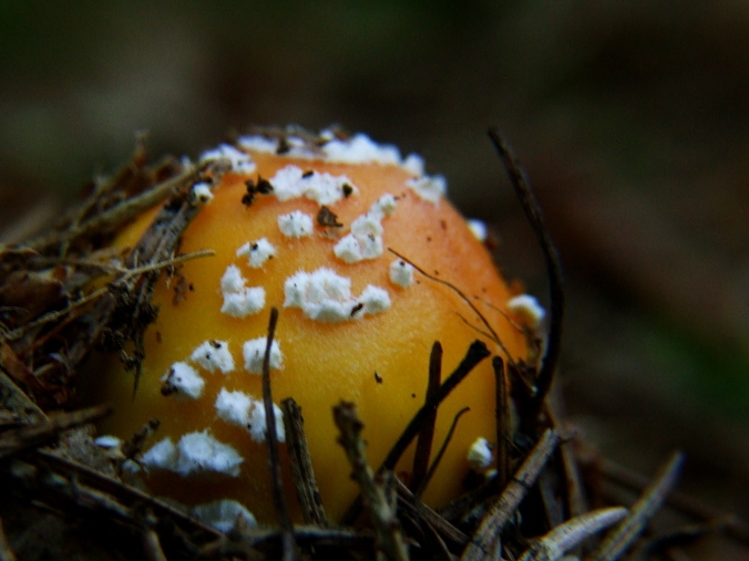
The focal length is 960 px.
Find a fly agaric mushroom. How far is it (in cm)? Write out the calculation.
Location: (326, 329)
Edge pixels: (120, 435), (482, 226)
Span in the image = √((482 − 120)² + (435 − 226)²) = 418 px
Actual span ≈ 3.6 cm
Depth = focal length × actual span / span in the image = 960 × 3.6 / 418 = 8.3 cm
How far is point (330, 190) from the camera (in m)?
0.089
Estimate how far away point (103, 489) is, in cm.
7.4
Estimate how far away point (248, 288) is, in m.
0.083
